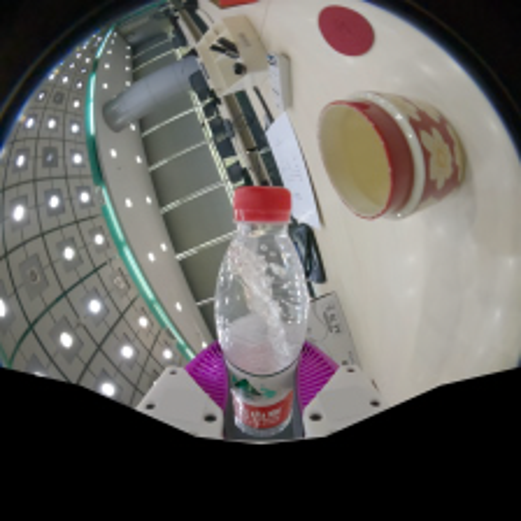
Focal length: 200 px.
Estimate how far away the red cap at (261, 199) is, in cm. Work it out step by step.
Actual size ~ 1.7 cm
Edges: (261, 187), (261, 222)
Size in pixels = 222 - 187 = 35 px
Distance = focal length * actual size / size in pixels = 200 * 1.7 / 35 = 9.7 cm
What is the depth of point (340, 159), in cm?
11.6
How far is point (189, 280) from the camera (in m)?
5.10
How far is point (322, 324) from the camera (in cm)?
55.1
